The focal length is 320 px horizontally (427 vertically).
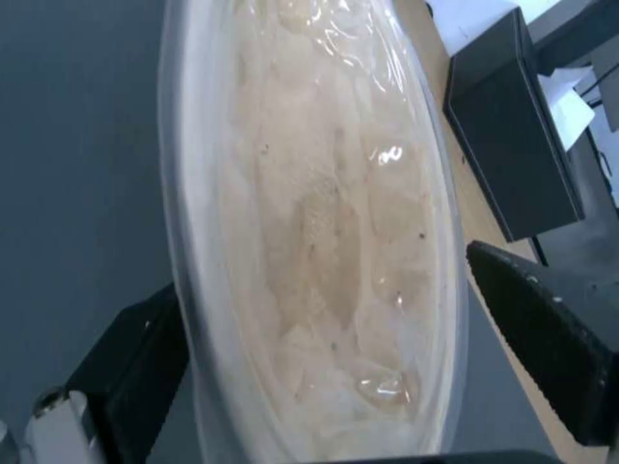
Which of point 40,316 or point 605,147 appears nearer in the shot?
point 40,316

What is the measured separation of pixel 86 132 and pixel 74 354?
60 millimetres

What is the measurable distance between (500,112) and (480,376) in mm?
224

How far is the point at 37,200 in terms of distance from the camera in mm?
101

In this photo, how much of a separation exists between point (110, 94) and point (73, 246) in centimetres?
4.9

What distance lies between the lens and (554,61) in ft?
1.632

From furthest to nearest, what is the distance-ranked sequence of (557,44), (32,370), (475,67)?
(557,44), (475,67), (32,370)

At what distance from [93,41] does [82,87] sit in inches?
0.69

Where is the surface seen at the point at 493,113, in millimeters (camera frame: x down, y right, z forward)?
(-110, 213, 364)

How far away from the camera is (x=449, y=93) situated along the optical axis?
0.388m

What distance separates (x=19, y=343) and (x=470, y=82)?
0.418 metres

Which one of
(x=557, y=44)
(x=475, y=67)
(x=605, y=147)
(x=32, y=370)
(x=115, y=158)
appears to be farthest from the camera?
(x=605, y=147)

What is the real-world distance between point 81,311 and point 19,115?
53 mm

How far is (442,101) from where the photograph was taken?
397mm

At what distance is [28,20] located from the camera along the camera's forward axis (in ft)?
0.362

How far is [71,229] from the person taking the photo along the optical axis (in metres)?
0.106

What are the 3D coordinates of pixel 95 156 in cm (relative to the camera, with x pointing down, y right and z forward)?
(-2.3, -8.0, 11.6)

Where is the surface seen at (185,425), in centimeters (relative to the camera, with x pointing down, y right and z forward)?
(5.3, -4.7, 11.8)

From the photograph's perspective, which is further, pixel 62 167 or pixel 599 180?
pixel 599 180

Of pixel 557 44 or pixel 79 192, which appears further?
pixel 557 44

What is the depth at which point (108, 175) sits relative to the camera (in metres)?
0.117

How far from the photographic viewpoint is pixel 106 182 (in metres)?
0.116

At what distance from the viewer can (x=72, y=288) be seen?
0.335 feet
